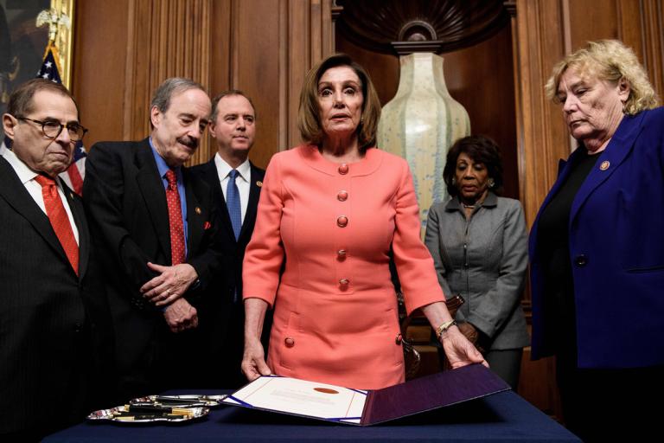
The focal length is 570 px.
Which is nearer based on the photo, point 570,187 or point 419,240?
point 419,240

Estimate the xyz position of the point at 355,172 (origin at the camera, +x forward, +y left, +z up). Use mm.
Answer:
(1606, -67, 137)

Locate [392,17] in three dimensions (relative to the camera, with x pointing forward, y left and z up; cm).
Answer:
(462, -49, 165)

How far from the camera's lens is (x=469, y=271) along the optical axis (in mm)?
2820

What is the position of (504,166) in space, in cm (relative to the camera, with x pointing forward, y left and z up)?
(429, -130, 41)

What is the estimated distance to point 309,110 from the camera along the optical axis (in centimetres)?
169

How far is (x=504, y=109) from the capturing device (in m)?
4.36

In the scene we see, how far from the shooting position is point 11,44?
3750mm

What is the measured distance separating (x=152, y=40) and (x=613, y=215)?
10.3 feet

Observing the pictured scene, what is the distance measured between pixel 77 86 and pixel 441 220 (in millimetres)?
2579

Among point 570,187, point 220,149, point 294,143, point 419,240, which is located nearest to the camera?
point 419,240

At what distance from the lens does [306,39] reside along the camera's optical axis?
3.84 meters

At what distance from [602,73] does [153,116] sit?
1.69 metres

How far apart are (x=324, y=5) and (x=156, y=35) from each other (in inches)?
45.3

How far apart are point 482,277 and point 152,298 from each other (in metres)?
1.58

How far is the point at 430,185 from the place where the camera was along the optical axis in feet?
12.8

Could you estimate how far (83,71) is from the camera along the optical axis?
12.6 feet

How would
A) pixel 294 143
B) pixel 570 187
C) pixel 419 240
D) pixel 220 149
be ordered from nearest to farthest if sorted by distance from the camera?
pixel 419 240 → pixel 570 187 → pixel 220 149 → pixel 294 143

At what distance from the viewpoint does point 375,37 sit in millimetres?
4574

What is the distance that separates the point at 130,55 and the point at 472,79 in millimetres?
2560

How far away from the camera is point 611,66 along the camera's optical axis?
1.91m

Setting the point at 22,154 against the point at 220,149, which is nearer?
the point at 22,154

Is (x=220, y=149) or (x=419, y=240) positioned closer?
(x=419, y=240)
